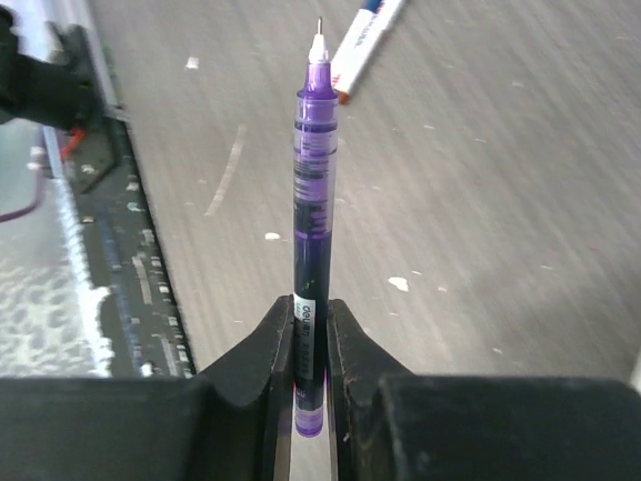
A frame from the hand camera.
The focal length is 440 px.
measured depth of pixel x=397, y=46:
11.3 in
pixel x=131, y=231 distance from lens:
16.5 in
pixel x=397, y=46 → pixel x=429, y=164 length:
3.3 in
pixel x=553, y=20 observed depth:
9.4 in
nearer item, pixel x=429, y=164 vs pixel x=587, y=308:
Pixel x=587, y=308
